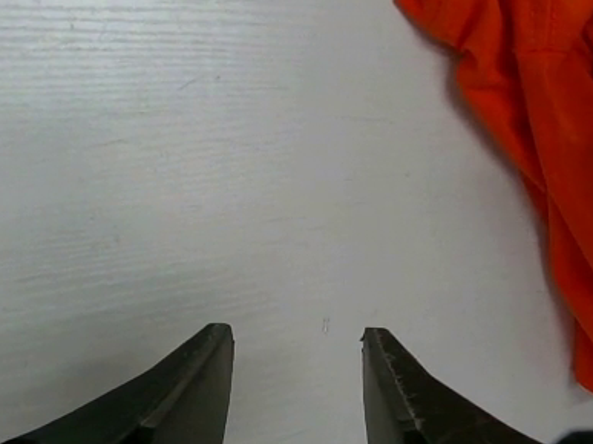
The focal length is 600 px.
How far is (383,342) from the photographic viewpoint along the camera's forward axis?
0.13 metres

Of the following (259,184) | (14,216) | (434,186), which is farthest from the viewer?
(434,186)

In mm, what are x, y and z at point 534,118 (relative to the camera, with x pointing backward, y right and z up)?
(-272, 108, 47)

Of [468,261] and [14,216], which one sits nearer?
[14,216]

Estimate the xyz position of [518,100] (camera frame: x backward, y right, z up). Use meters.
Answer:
(-0.277, 0.102, 0.056)

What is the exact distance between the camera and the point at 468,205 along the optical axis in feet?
0.94

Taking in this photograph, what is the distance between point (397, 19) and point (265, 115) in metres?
0.07

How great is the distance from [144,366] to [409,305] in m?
0.12

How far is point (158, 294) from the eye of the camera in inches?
9.36

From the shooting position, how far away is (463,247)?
28.8 centimetres

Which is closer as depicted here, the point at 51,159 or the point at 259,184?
the point at 51,159

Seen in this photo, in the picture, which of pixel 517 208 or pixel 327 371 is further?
pixel 517 208

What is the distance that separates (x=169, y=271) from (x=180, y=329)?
0.02m

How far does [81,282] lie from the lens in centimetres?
22.7

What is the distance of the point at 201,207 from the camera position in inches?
9.52

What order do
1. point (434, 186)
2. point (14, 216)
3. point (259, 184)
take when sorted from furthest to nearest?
point (434, 186) → point (259, 184) → point (14, 216)

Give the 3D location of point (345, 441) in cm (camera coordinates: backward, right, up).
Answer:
(-27.2, 2.3, -10.3)

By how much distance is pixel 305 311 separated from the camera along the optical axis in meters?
0.26

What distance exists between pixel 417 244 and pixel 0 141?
17.6cm

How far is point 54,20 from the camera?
8.62 inches

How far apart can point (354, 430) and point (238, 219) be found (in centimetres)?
11.4

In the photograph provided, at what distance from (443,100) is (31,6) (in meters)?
0.17

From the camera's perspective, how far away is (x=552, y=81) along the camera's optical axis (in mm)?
268
